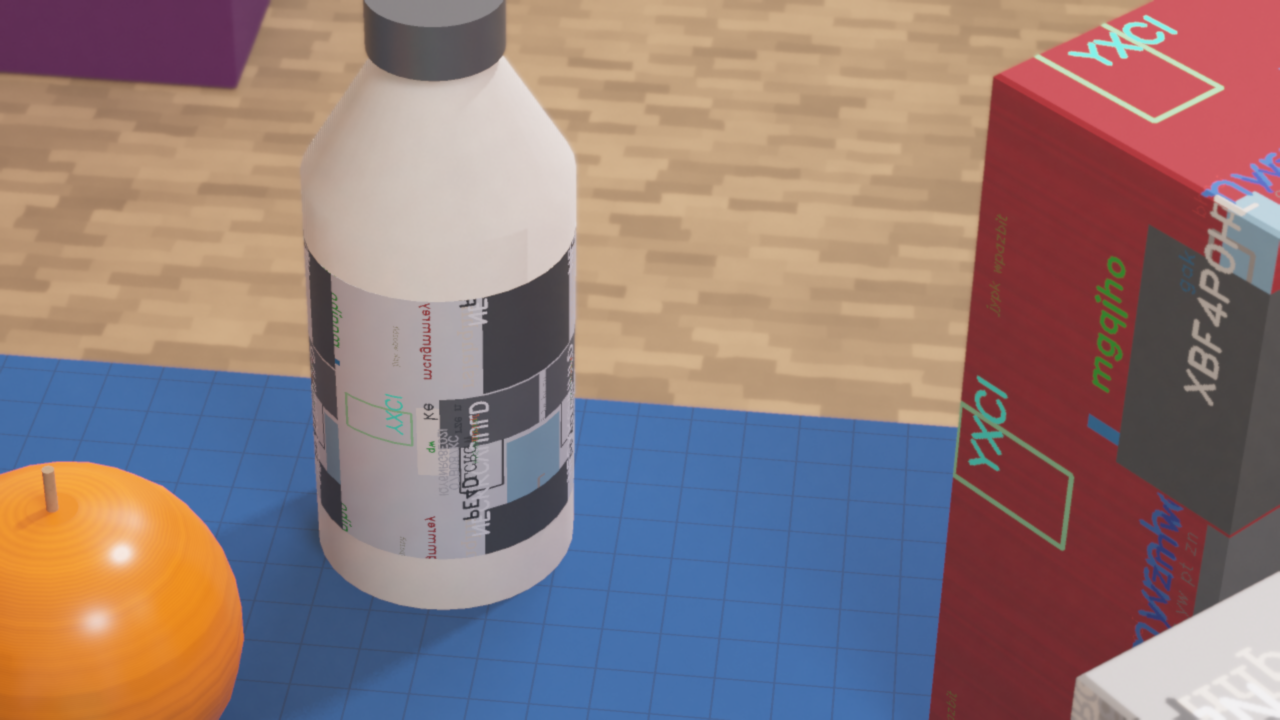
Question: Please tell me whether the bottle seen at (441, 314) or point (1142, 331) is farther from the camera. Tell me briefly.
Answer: The bottle seen at (441, 314), by depth.

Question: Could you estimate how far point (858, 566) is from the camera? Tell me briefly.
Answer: I'd estimate 737 millimetres.

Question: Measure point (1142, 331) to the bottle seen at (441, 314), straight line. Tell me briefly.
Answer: 166 millimetres

